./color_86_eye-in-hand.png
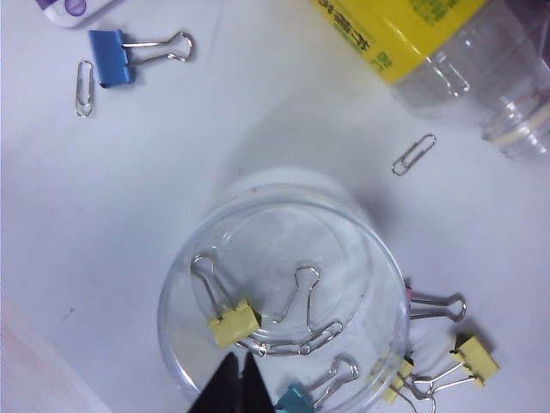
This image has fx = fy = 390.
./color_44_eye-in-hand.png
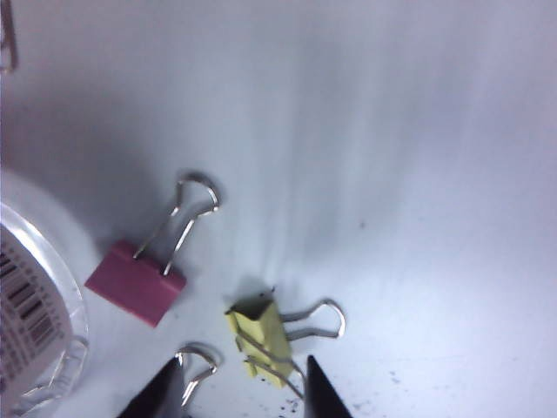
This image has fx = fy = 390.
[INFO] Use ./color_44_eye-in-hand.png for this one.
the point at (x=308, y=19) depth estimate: 107 mm
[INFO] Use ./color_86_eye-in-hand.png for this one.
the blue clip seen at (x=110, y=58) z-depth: 192 mm
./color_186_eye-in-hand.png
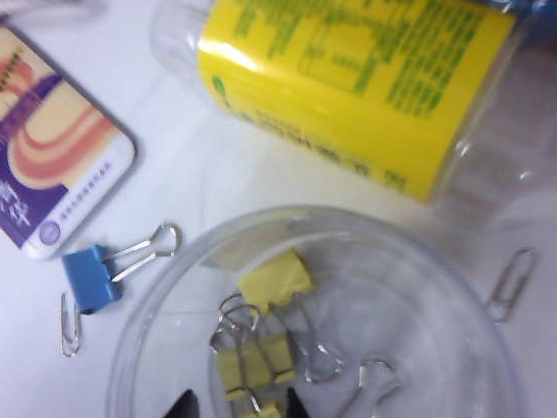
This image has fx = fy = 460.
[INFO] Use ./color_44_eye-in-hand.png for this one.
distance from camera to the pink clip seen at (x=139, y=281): 127 mm
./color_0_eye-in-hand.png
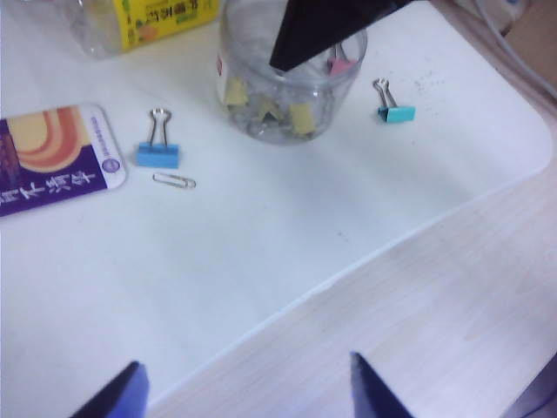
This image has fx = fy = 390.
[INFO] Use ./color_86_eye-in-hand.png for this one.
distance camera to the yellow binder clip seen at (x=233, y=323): 207 mm
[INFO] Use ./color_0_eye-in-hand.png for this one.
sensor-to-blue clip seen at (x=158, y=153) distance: 263 mm
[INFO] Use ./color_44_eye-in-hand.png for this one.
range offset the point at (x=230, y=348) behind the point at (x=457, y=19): 35 mm
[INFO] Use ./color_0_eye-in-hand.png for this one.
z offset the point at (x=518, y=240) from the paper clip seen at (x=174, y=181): 120 mm
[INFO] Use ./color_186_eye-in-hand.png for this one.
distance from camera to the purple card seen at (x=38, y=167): 215 mm
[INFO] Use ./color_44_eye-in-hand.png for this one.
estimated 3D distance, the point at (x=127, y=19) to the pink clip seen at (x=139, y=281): 77 mm
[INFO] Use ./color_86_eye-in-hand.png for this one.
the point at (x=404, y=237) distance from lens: 216 mm
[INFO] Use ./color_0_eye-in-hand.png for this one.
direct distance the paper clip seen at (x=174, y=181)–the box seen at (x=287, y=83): 98 mm
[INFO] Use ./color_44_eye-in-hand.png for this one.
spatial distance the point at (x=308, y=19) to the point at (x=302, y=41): 6 mm
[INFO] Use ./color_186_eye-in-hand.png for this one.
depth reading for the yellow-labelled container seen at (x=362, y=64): 130 mm
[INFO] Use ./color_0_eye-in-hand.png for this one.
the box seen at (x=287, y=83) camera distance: 251 mm
